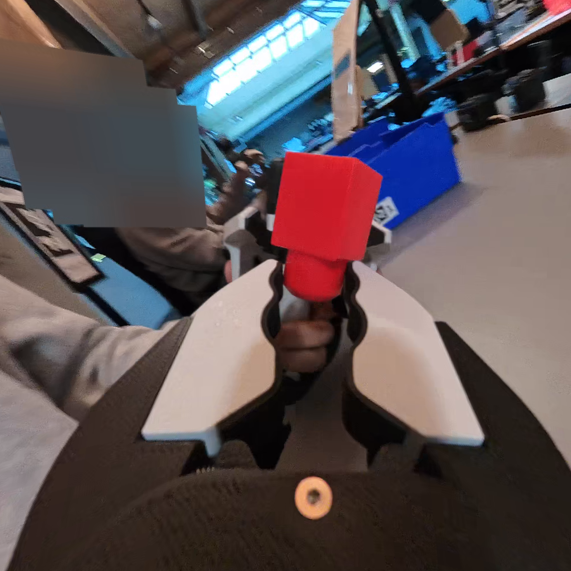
| the grey sleeve at (x=24, y=333) camera depth | 331 mm |
| the blue bin at (x=407, y=167) observed depth | 417 mm |
| sensor-to-round stem at (x=314, y=278) distance | 127 mm |
